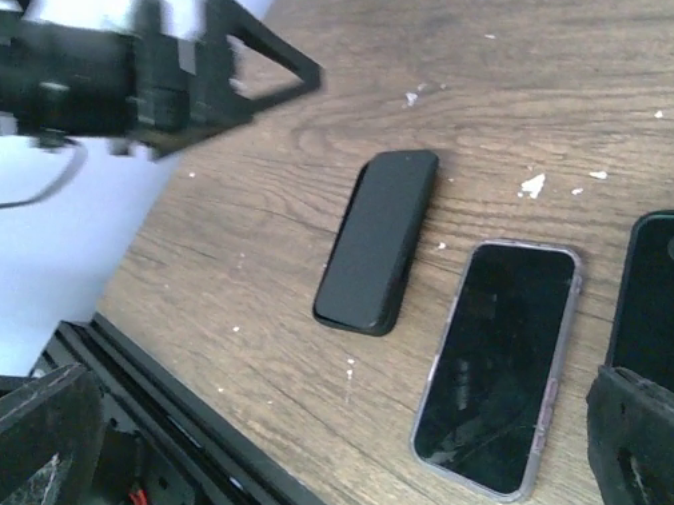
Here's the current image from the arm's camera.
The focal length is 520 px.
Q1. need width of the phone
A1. It measures about 74 mm.

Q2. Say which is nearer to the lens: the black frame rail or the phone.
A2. The phone is the nearer one.

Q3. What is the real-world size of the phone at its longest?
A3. I'd say 150 mm.

